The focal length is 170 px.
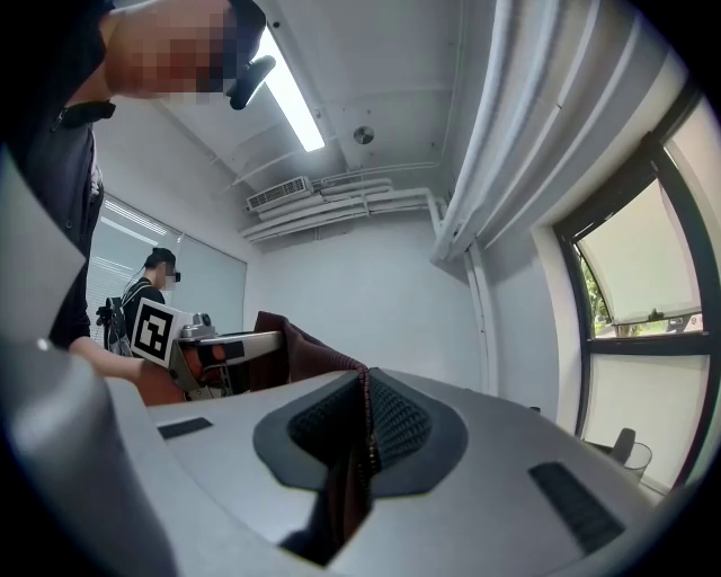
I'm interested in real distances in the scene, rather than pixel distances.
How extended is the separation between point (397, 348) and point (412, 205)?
1821mm

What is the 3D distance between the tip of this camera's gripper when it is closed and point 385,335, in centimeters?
204.1

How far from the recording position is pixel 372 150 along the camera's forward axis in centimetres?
189.5

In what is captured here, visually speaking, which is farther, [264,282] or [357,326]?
[264,282]

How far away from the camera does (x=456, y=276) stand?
204.1cm

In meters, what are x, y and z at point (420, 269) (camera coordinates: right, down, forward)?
(0.730, -0.206, 2.153)

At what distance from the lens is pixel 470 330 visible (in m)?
1.855

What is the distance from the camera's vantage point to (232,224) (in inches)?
84.39

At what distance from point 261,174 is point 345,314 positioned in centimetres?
239.5

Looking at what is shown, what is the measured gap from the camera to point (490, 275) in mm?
1651

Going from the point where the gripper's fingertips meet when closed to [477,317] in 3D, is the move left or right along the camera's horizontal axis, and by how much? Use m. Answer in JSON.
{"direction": "right", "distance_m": 1.195}

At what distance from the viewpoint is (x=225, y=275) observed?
6.641 feet

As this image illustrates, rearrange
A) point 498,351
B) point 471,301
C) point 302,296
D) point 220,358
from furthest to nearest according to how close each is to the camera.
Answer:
point 302,296, point 471,301, point 498,351, point 220,358

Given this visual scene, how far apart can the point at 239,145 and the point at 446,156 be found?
8.602ft

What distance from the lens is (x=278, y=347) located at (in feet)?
0.660

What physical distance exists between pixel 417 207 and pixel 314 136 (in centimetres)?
148.0

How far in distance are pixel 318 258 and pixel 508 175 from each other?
2.339 meters

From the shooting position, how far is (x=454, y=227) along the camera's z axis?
130.2cm

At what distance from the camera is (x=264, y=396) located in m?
0.070

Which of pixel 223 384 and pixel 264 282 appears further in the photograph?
pixel 264 282

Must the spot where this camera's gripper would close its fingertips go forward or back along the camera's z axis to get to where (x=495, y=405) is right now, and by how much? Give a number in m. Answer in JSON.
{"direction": "back", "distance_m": 0.045}

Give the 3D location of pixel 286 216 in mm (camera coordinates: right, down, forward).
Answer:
(-1056, -937, 2121)

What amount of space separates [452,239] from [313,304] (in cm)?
192.8

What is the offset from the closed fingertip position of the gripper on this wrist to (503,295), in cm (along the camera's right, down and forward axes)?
(139.9, 4.8, 133.9)

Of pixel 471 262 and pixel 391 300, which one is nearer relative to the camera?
pixel 471 262

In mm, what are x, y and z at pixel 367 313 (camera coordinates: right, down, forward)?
(43, 357, 2151)

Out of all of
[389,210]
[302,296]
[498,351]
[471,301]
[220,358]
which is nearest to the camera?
[220,358]
